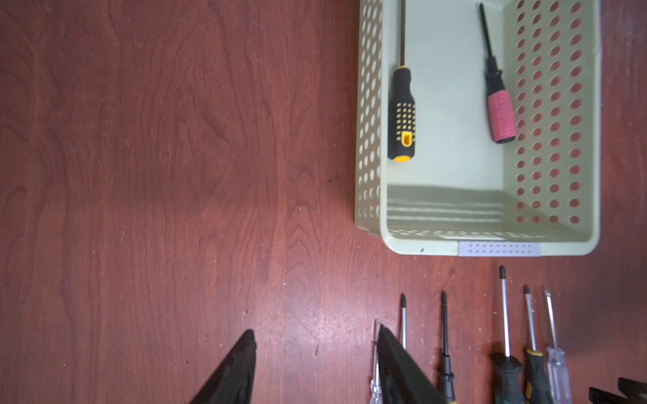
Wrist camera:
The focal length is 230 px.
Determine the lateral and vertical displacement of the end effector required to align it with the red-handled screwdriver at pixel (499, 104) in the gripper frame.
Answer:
right 8.3 inches; up 2.6 inches
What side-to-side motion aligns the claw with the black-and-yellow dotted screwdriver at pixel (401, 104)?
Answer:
right 3.3 inches
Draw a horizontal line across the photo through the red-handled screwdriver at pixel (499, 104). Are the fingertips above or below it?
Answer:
below
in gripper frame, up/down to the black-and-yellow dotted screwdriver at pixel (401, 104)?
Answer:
up 2.7 inches
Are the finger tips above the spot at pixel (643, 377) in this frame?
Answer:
yes
